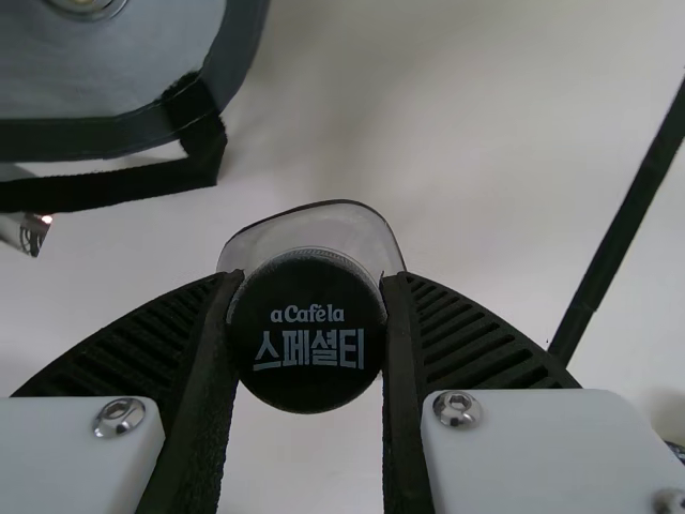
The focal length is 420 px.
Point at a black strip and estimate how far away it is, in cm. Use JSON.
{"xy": [659, 155], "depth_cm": 29.3}
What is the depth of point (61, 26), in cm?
23.1
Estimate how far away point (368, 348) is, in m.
0.097
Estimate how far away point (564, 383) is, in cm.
7.3
